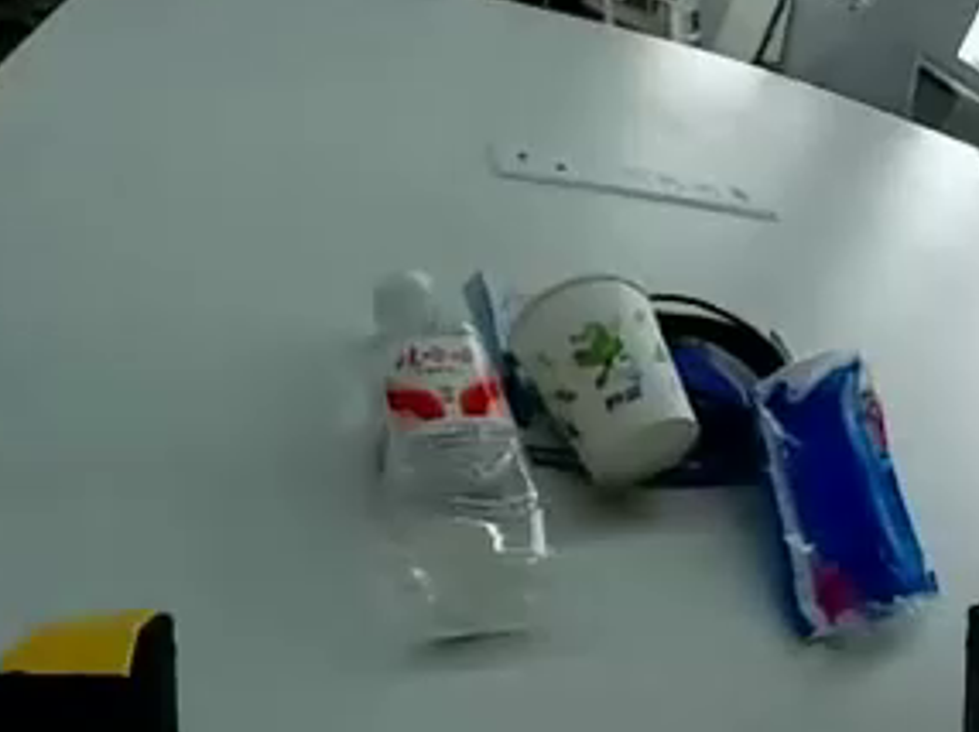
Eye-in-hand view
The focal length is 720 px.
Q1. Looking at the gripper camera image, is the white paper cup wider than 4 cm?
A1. Yes.

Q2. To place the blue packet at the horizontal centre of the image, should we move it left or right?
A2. left

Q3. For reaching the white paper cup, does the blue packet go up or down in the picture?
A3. up

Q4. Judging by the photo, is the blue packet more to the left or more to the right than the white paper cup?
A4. right

